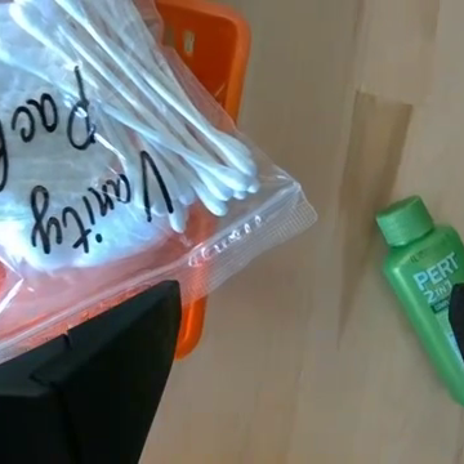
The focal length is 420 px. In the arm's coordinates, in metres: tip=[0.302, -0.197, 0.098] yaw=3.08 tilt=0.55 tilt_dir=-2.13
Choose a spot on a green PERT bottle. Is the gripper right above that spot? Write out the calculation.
Green PERT bottle: at (427, 264)
Going straight down, the gripper lands at: (244, 301)
Error right in the image ≈ 0.079 m
Error up in the image ≈ 0.016 m
Image right, in the arm's axes = (cos(yaw), sin(yaw)) = (cos(3.08), sin(3.08)) = (-0.998, 0.062)
Image up, in the arm's axes = (-sin(yaw), cos(yaw)) = (-0.062, -0.998)
Move = error right * image right + error up * image up = 0.079 * (-0.998, 0.062) + 0.016 * (-0.062, -0.998) = (-0.080, -0.011) m
Target = tip + move = (0.302, -0.197) + (-0.080, -0.011) = (0.222, -0.208) m
Distance to move = sqrt((-0.080)^2 + (-0.011)^2) = 0.081 m
Lined up (within 0.02 m)? 0.081 >= 0.02, so no
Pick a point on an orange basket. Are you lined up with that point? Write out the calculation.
Orange basket: at (206, 31)
Going straight down, the gripper lands at: (244, 301)
Error right in the image ≈ -0.027 m
Error up in the image ≈ 0.092 m
Image right, in the arm's axes = (cos(yaw), sin(yaw)) = (cos(3.08), sin(3.08)) = (-0.998, 0.062)
Image up, in the arm's axes = (-sin(yaw), cos(yaw)) = (-0.062, -0.998)
Move = error right * image right + error up * image up = -0.027 * (-0.998, 0.062) + 0.092 * (-0.062, -0.998) = (0.021, -0.093) m
Target = tip + move = (0.302, -0.197) + (0.021, -0.093) = (0.323, -0.290) m
Distance to move = sqrt(0.021^2 + (-0.093)^2) = 0.095 m
Lined up (within 0.02 m)? 0.095 >= 0.02, so no
